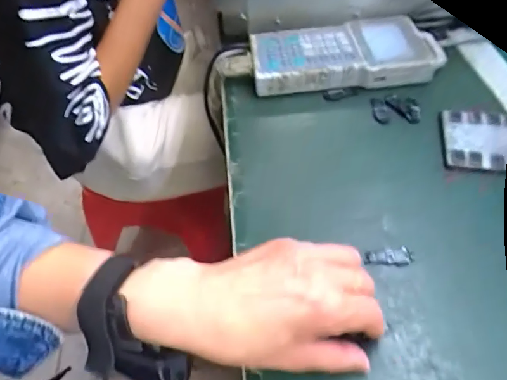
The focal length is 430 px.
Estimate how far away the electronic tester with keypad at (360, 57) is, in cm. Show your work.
Edge pixels: (253, 70), (444, 50)
Real size ≈ 23.4 cm
Size in pixels = √((444 - 253)² + (70 - 50)²) = 192 px
Distance = focal length · real size / size in pixels = 430 · 23.4 / 192 = 52.4 cm
